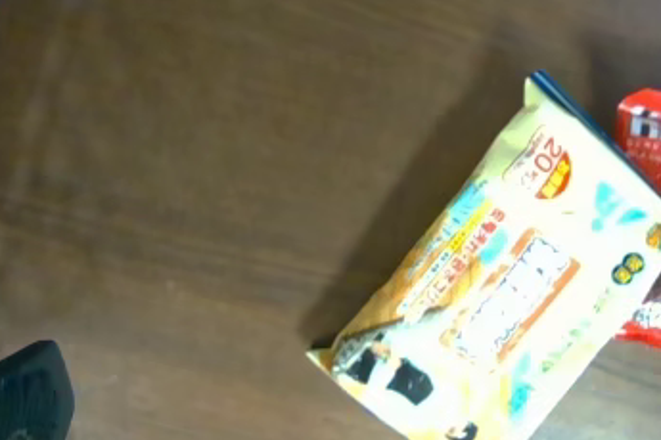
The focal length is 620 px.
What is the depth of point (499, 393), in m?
0.35
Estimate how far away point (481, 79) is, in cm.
38.0
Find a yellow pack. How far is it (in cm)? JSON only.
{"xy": [502, 286], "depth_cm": 34.4}
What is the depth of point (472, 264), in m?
0.34
